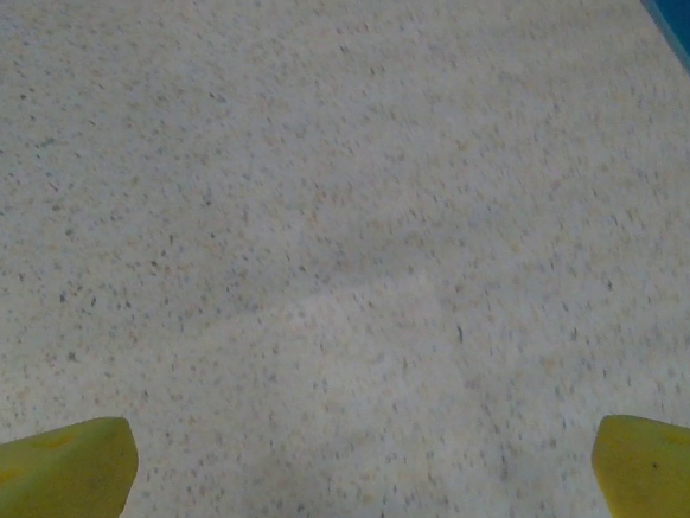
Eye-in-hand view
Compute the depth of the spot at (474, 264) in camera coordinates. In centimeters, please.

That's 24.6 cm.

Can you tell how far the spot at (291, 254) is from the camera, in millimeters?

The depth is 247 mm.

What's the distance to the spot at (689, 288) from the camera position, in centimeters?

It's roughly 24.2 cm from the lens.

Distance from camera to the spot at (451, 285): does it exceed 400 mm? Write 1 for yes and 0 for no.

0

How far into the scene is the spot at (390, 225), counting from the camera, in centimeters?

The depth is 25.4 cm.

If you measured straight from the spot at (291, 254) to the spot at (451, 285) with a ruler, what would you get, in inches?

approx 3.4 in

